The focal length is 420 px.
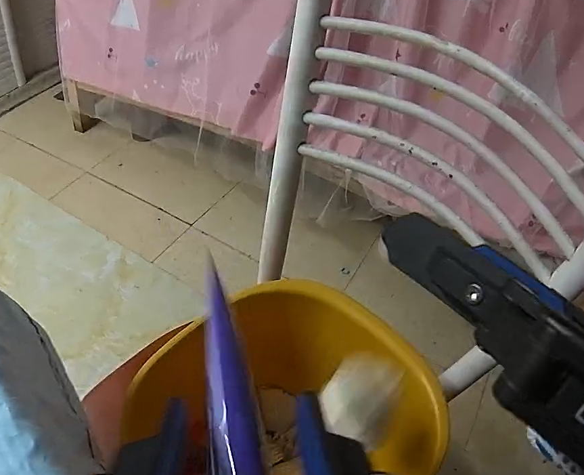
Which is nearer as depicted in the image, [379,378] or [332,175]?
[379,378]

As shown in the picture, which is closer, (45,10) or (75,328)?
(75,328)

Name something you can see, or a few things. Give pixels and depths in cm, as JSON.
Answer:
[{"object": "purple wrapper", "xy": [233, 440], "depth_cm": 8.8}, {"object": "yellow trash bin", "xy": [413, 379], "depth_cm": 30.6}, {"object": "white metal chair", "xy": [440, 101], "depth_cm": 96.8}]

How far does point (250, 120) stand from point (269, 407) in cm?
88.2

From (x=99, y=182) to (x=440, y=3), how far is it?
121.7 centimetres

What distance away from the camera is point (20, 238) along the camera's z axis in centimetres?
113.0

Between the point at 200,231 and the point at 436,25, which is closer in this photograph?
the point at 436,25

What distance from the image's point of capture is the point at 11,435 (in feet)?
0.417

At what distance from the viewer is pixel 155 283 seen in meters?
1.095

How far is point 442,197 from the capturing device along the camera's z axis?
101.4cm

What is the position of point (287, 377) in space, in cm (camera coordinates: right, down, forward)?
(-0.3, 15.0, 42.9)

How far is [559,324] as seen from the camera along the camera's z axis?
75 mm

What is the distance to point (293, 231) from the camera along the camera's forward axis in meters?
1.303

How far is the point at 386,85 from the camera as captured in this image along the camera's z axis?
105.7cm

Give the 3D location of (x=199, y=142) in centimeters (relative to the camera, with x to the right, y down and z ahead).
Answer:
(-29.6, -31.8, 132.7)

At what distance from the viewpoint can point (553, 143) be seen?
2.908ft

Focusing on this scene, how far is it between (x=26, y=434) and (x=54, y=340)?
949 mm

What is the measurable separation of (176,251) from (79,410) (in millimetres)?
929
